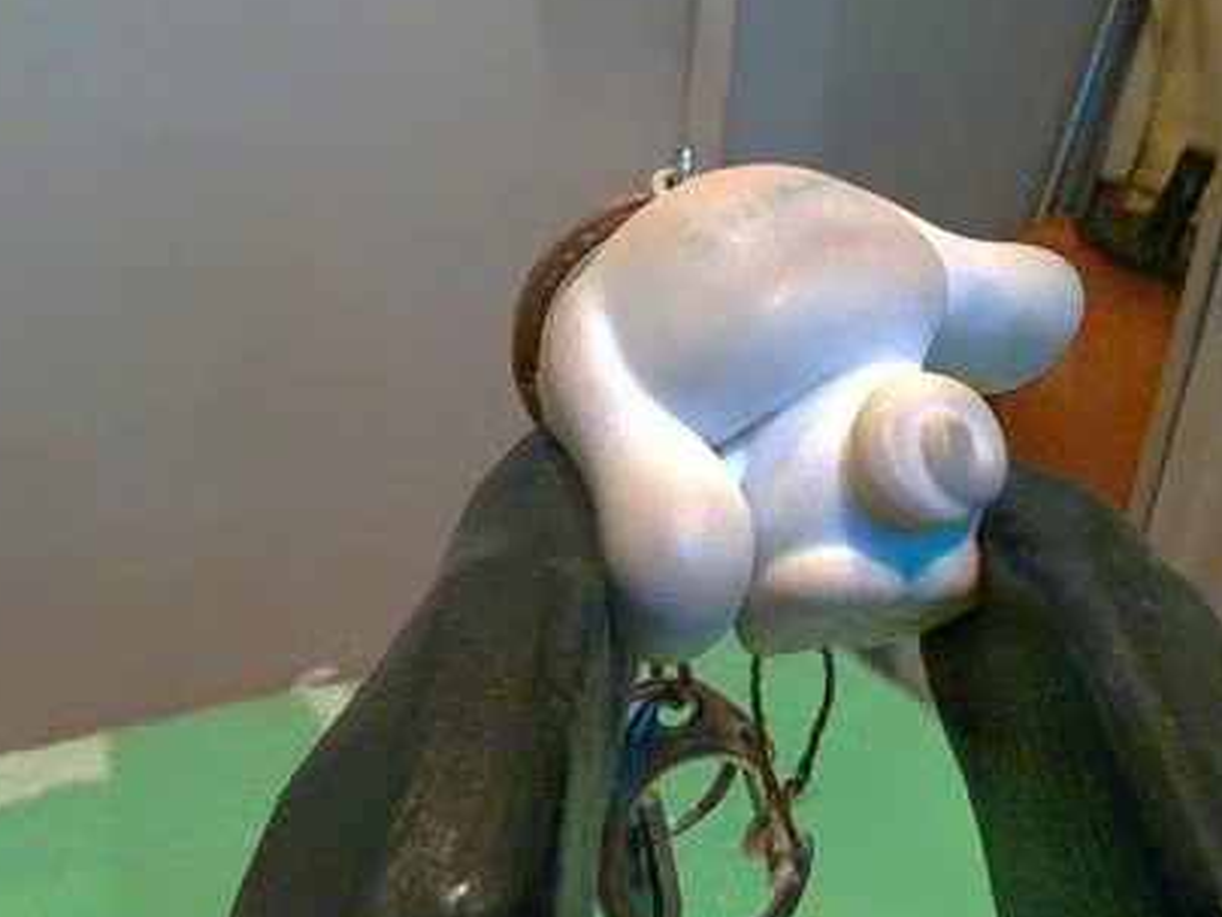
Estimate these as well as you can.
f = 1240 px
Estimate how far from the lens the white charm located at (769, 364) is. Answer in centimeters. 8.8
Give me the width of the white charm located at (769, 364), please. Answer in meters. 0.035
